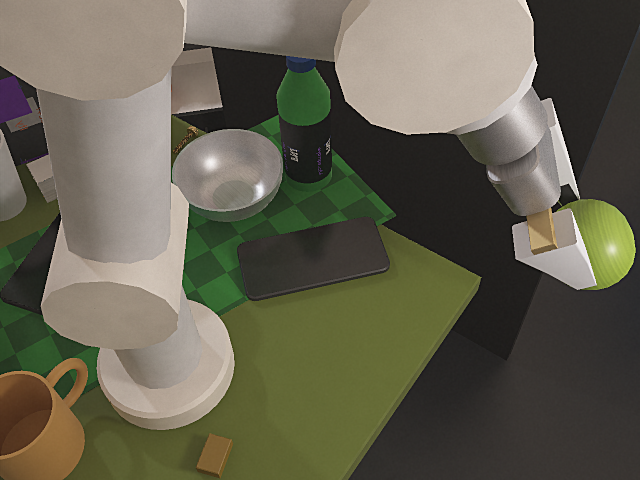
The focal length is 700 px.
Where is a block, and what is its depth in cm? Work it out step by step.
Pixel: (214, 455)
Edges: (202, 451), (226, 460)
Size in the image = √((226 − 202)² + (460 − 451)²) = 26 px
True size ≈ 2.3 cm
Distance = focal length × true size ÷ size in the image = 700 × 2.3 ÷ 26 = 61.9 cm
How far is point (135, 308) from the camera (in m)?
0.500
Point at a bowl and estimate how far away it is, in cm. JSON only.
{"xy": [228, 174], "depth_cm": 84.0}
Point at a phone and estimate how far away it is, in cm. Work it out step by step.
Pixel: (311, 258)
Edges: (241, 273), (382, 243)
Size in the image = √((382 − 241)² + (273 − 243)²) = 144 px
True size ≈ 15.7 cm
Distance = focal length × true size ÷ size in the image = 700 × 15.7 ÷ 144 = 76.3 cm
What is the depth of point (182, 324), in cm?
59.4
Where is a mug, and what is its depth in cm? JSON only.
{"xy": [31, 418], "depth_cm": 66.2}
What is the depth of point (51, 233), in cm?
79.0
